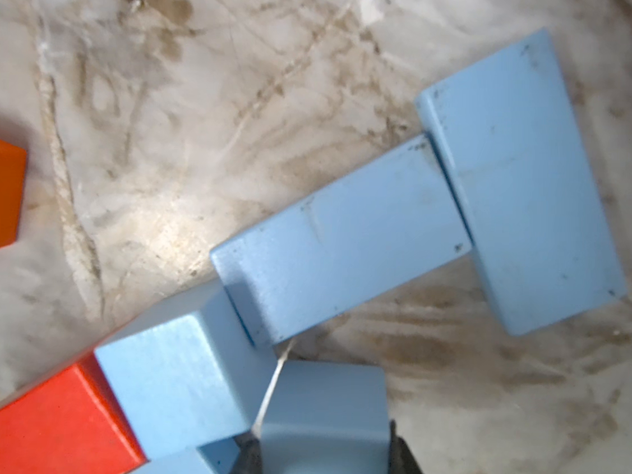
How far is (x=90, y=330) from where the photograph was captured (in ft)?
0.403

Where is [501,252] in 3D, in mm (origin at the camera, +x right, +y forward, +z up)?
(44, 88, -3)

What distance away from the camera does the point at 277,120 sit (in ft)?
0.338

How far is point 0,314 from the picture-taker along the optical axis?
0.126 meters

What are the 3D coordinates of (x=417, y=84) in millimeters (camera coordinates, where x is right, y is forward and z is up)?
(26, 97, 36)

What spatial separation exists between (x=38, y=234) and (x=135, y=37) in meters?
0.063

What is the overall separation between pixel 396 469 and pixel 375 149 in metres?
0.072

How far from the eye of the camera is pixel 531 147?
0.272 feet

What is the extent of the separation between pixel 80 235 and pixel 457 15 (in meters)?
0.120

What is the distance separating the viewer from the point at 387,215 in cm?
8.9

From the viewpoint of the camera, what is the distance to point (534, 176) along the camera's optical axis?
8.4 cm

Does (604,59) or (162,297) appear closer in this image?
(604,59)

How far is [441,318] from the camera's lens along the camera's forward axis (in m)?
0.108

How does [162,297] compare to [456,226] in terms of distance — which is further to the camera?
[162,297]

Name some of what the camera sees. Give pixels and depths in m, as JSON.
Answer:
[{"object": "blue cube", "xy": [173, 393], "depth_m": 0.089}]

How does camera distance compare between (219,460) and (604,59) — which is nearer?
(604,59)

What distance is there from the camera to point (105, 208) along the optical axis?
0.375 ft
